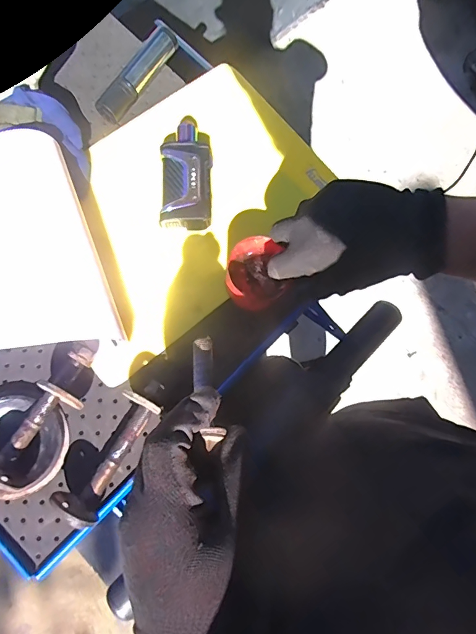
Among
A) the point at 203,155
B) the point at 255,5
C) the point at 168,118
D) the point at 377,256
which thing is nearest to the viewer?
the point at 377,256

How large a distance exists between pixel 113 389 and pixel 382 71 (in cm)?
180.0

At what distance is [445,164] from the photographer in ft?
5.00

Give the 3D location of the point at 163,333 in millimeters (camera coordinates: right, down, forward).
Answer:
(-77, 18, 415)

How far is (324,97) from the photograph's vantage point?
63.36 inches

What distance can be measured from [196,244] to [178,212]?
0.04 m

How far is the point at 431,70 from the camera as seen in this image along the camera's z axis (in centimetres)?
163.0

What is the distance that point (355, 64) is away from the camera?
1.65 metres

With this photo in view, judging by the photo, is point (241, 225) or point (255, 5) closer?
point (241, 225)

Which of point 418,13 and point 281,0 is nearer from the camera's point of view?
point 281,0

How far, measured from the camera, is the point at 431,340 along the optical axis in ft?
4.53

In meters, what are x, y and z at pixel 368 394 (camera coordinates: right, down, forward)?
(0.443, 0.263, 1.366)

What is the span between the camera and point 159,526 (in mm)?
209

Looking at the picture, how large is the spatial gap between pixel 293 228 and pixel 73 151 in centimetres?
26.4

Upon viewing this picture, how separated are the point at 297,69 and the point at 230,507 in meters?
1.78

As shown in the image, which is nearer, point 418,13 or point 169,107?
point 169,107

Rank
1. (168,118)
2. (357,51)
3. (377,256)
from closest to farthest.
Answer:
(377,256)
(168,118)
(357,51)

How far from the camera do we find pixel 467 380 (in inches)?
53.77

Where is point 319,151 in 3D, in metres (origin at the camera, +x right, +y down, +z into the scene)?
(0.319, -0.647, 1.569)

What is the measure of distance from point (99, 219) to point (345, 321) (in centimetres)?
106.5

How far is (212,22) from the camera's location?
1.36 m

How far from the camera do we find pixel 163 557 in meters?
0.21

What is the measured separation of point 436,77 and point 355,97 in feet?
1.10
